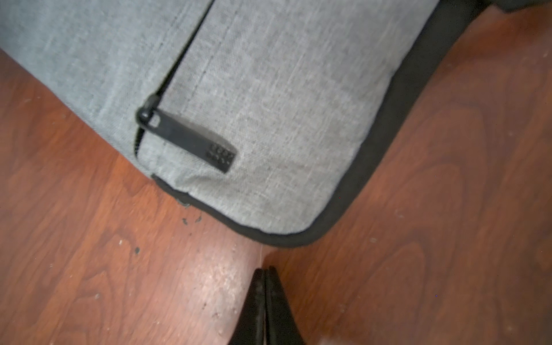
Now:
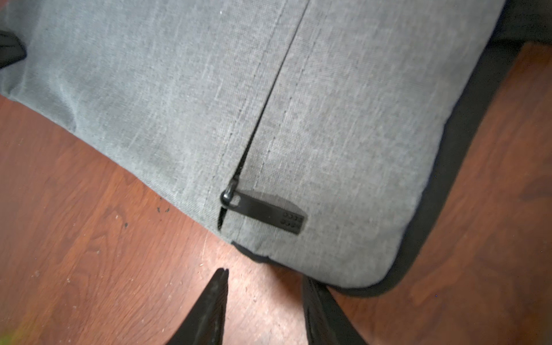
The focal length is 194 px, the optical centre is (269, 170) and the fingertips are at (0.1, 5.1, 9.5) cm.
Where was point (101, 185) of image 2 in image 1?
[90, 204]
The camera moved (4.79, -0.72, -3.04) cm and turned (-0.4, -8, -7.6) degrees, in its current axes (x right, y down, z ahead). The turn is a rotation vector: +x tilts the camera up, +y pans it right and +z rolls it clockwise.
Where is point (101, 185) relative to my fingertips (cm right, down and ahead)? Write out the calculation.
Match in image 1: (90, 204)
Lens distortion: small
Corrected for the turn = (90, 204) rotated by (0.4, 8, 7.6) degrees = (132, 179)
Parallax in x = 132 - 101 = 31 px
Pixels from centre = 132 - 269 = -137 px
Depth = (focal length * move right - pixels from centre * move ahead) / parallax = (194 * 4.79 - (-137) * (-3.04)) / 31 = (929.26 - 416.48) / 31 = 512.78 / 31 = 16.5 cm
Right of the camera = (x - centre x) * depth / focal length = (101 - 269) * 16.5 / 194 = -14.3 cm
Down from the camera = (y - centre y) * depth / focal length = (185 - 170) * 16.5 / 194 = 1.3 cm
Offset = (right, down, depth) - fingertips = (-14.3, 1.3, 16.5) - (0.1, 5.1, 9.5) = (-14.4, -3.8, 7.0) cm
Would the fingertips close on that exact spot? no
